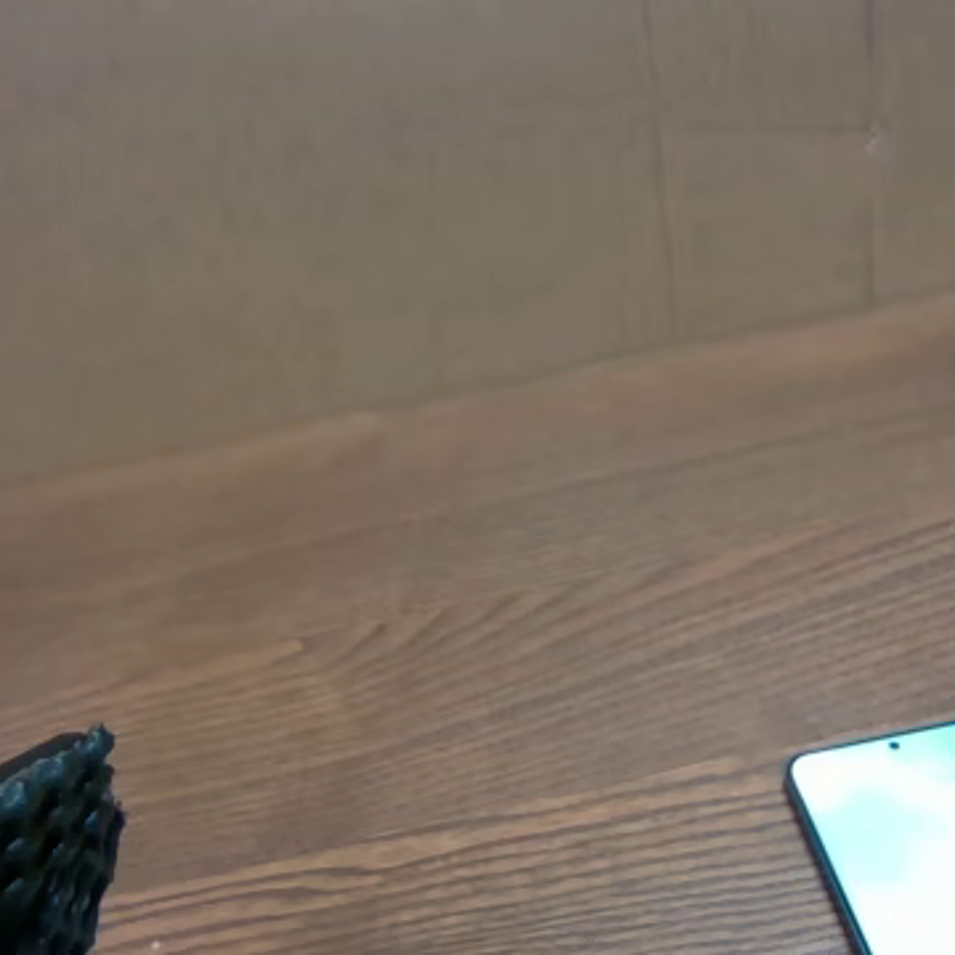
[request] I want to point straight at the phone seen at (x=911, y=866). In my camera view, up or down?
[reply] down
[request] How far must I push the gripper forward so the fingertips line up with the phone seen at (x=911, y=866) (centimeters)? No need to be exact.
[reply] 11 cm
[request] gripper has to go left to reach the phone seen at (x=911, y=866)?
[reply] nope
